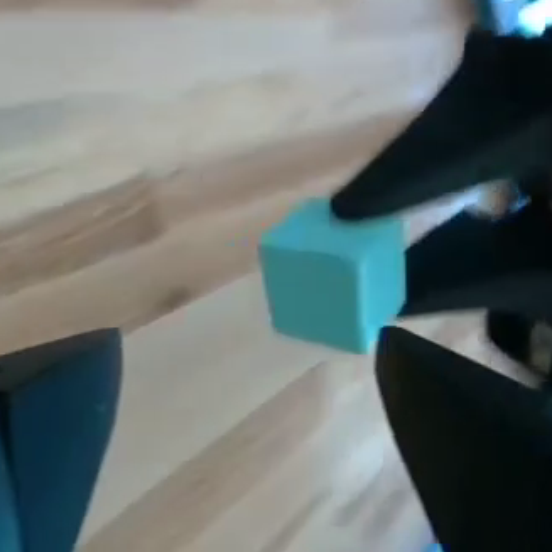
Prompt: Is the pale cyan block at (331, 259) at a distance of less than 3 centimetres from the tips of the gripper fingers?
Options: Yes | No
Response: No

